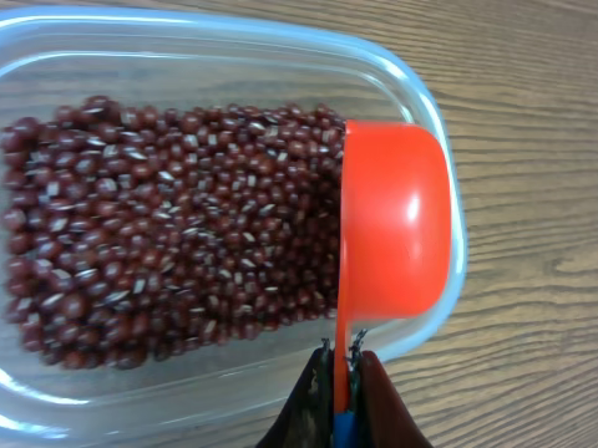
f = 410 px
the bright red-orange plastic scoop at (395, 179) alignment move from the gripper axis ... right by 0.01m, up by 0.04m
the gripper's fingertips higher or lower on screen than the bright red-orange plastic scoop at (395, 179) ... lower
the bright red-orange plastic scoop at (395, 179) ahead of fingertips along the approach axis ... 0.02m
